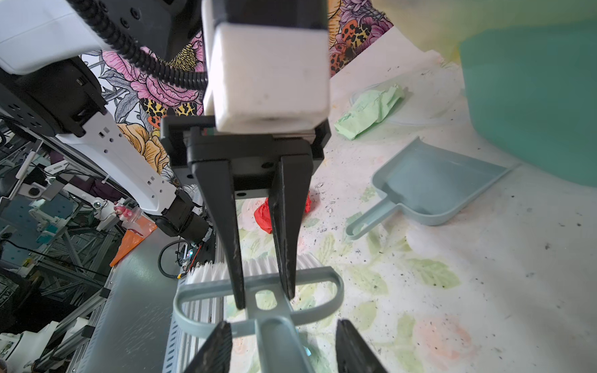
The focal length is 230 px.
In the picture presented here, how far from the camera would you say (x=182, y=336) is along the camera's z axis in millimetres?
395

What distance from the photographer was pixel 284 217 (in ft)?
0.430

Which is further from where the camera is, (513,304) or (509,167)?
(509,167)

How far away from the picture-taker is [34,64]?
0.218 m

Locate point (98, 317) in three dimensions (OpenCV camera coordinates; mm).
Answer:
(-628, 382, 634)

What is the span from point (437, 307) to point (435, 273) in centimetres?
3.4

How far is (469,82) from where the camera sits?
0.279 metres

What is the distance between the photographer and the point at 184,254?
565 mm

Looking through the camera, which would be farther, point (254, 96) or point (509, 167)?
point (509, 167)

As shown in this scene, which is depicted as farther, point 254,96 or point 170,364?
point 170,364

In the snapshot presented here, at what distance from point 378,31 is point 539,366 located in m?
0.782

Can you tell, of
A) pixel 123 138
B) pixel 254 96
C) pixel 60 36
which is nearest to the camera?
pixel 254 96

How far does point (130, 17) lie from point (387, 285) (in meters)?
0.329

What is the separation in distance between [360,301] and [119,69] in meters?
0.777

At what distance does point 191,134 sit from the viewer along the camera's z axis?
12.1 centimetres

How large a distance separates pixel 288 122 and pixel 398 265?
0.878 feet

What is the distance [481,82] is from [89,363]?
931mm

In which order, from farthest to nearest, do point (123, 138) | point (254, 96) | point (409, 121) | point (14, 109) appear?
point (409, 121)
point (123, 138)
point (14, 109)
point (254, 96)

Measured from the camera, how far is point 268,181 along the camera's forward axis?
0.170 m

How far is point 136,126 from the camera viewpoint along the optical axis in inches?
26.70

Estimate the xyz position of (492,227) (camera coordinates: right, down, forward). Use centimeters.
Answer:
(20.5, 4.2, 25.3)

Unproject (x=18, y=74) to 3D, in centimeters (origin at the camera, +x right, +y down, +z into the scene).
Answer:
(-30.4, -11.4, 23.4)

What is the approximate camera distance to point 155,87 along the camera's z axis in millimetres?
642
